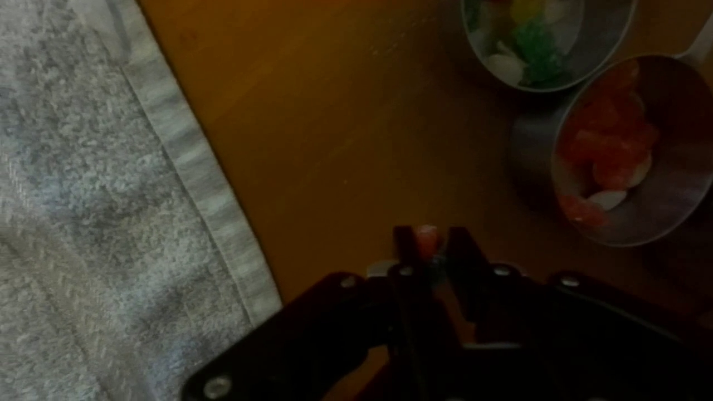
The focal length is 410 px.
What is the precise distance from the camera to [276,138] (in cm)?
16.1

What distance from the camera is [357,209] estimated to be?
0.173 metres

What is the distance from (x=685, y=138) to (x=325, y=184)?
147 mm

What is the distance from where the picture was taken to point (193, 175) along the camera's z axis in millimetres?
156

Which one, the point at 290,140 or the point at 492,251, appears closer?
the point at 290,140

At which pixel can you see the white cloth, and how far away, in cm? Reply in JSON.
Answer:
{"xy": [112, 222], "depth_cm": 15.5}

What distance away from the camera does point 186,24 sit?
0.147 meters

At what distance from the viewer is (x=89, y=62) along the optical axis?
141mm

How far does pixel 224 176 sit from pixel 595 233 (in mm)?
153

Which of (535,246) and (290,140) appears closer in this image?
(290,140)

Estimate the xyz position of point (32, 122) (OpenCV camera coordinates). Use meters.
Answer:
(-0.114, -0.028, 0.143)

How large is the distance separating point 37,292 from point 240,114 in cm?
10.3

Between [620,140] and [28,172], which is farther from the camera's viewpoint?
[620,140]

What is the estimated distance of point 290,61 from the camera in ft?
0.511

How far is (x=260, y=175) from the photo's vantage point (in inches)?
6.42

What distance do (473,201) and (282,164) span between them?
0.085 m

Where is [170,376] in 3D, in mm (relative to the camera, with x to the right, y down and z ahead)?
(-80, 73, 172)

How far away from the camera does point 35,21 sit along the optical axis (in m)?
0.135
